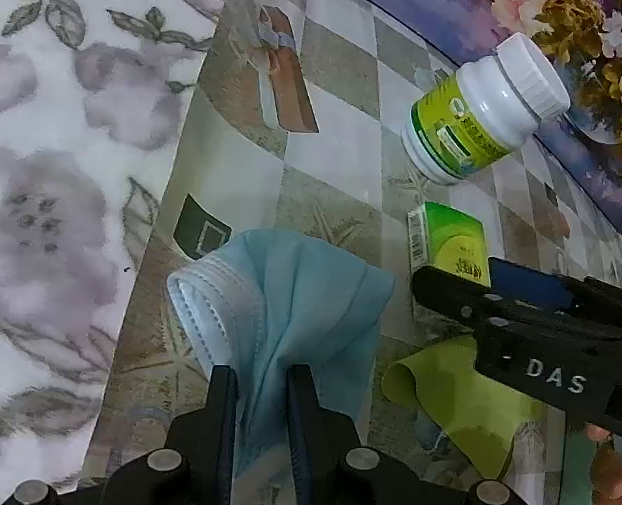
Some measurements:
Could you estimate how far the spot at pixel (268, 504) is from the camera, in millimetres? 124 mm
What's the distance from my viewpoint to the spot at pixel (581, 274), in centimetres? 39 cm
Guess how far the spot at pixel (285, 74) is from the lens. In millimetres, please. 221 mm
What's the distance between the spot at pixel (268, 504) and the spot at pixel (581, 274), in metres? 0.40 m
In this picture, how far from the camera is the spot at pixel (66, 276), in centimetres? 13 cm
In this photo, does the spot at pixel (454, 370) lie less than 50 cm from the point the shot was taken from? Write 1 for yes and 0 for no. 1
